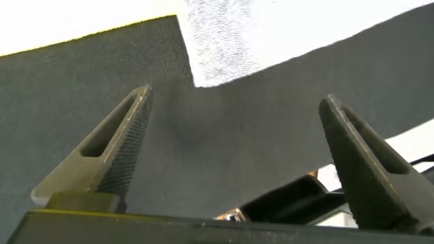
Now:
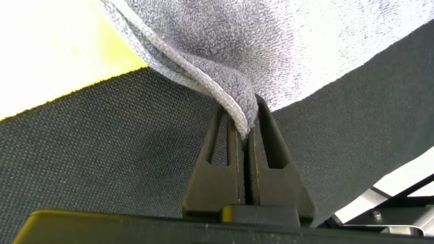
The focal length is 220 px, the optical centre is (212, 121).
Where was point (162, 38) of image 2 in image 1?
out of view
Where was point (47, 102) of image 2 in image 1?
[126, 25]
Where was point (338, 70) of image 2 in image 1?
[330, 39]
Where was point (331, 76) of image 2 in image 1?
[324, 43]
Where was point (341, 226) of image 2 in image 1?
[327, 193]
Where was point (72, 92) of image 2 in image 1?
[141, 21]
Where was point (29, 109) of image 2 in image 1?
[114, 29]
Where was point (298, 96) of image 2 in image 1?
[295, 55]
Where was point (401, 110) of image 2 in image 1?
[386, 86]
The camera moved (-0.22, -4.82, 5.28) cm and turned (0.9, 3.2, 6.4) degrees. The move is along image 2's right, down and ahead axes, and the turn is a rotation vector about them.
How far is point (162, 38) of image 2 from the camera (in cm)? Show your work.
In image 1: out of view, so can't triangulate
Depth ~ 9.8 cm
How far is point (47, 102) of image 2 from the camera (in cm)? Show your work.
In image 1: (126, 25)
Lens distortion: small
With the camera's turn undone = (126, 25) rotated by (-0.9, -3.2, -6.4) degrees = (102, 38)
Disparity in y = 38 - 102 = -64 px
Pixels from centre = 38 - 121 = -83 px
Depth = (focal length * move down - pixels from centre * move ahead) / disparity = (220 * (-4.82) - (-83) * 5.28) / (-64) = (-1060.4 - (-438.24)) / (-64) = -622.16 / (-64) = 9.7 cm
